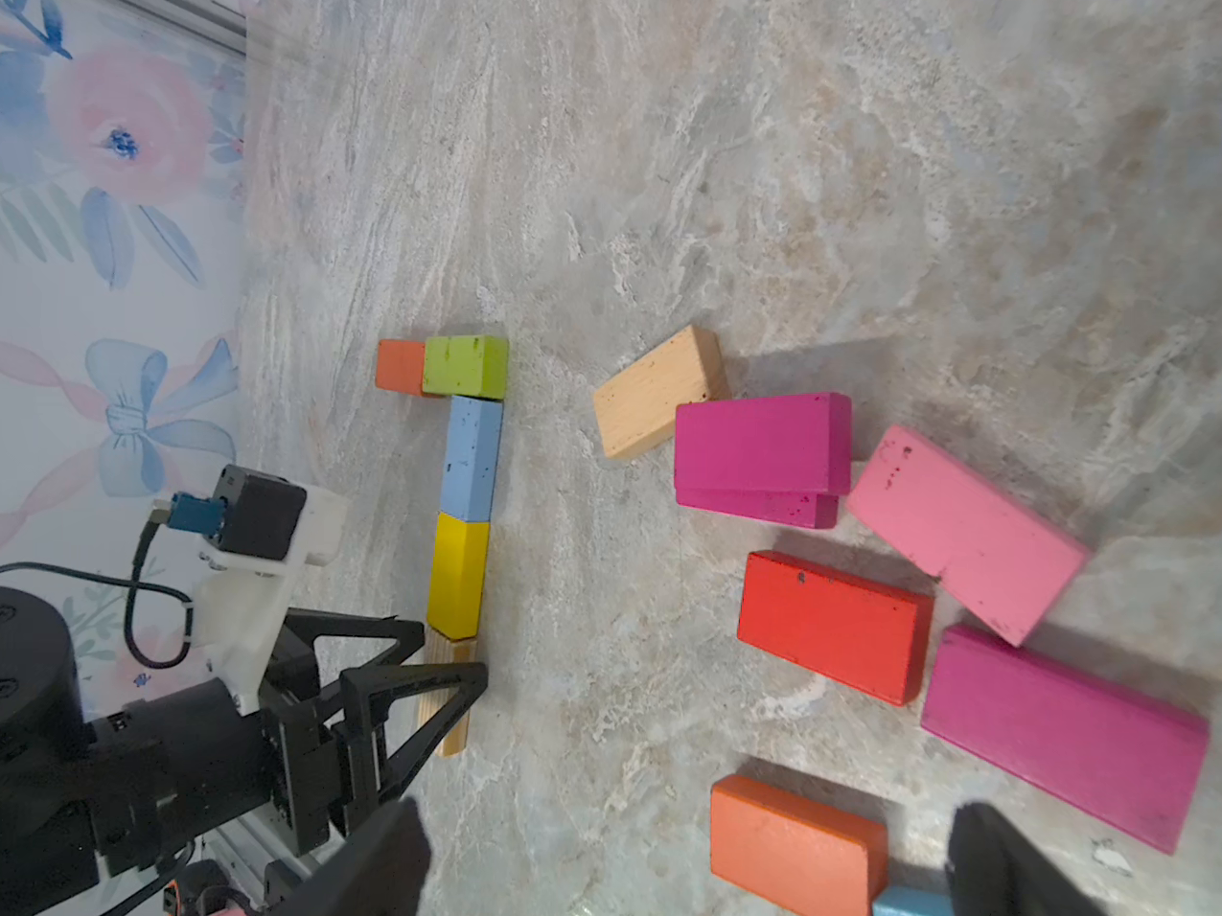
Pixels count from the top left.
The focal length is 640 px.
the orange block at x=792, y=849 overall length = 0.06 meters.
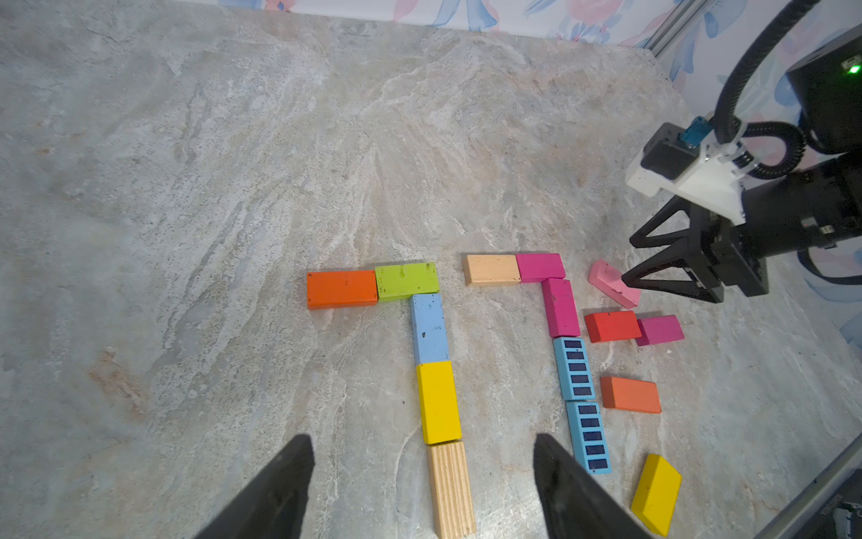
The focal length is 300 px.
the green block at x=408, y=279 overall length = 0.06 meters.
